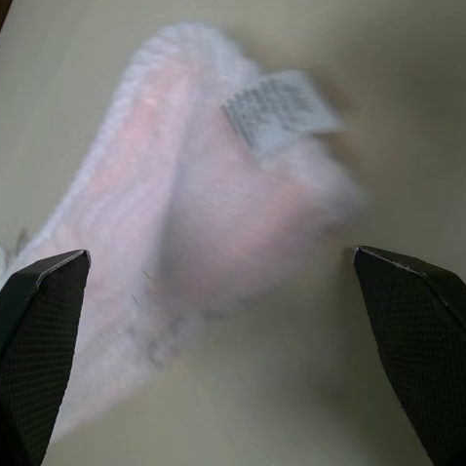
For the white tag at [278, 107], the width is 24mm.
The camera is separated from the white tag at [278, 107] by 101mm.
